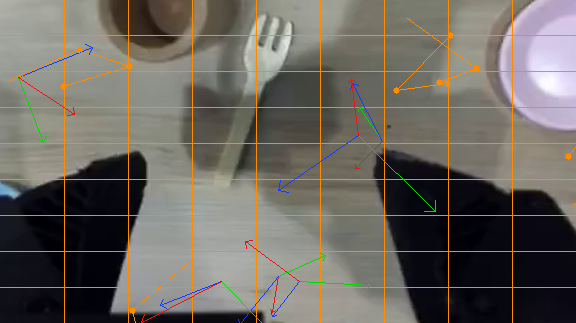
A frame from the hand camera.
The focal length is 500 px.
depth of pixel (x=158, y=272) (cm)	35.1
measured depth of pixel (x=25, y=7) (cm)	31.0
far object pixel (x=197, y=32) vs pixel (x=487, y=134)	pixel (x=487, y=134)
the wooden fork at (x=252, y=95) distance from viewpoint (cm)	31.1
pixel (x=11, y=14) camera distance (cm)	31.1
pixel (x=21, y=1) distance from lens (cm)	30.9
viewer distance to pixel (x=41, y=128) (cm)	33.0
